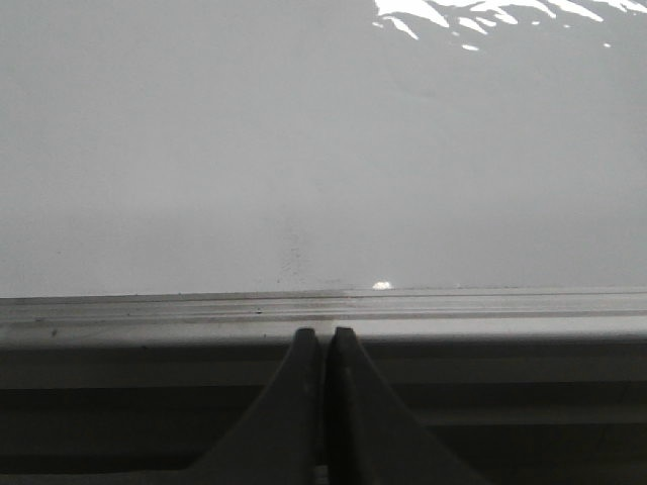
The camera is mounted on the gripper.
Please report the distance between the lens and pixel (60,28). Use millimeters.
204 millimeters
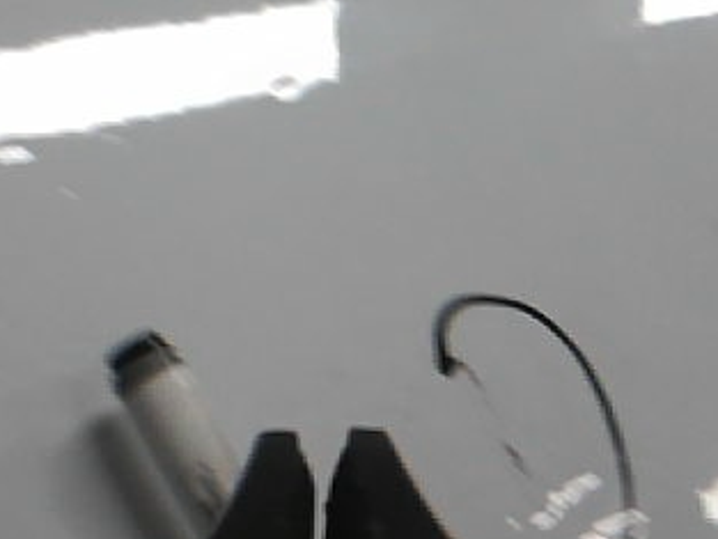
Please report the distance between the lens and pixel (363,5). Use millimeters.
320 millimeters
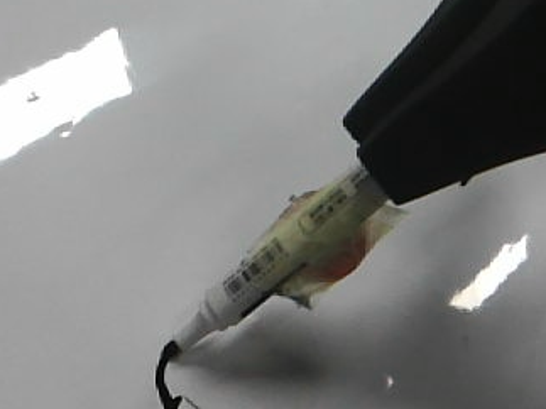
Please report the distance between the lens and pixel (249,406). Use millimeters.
267 millimeters
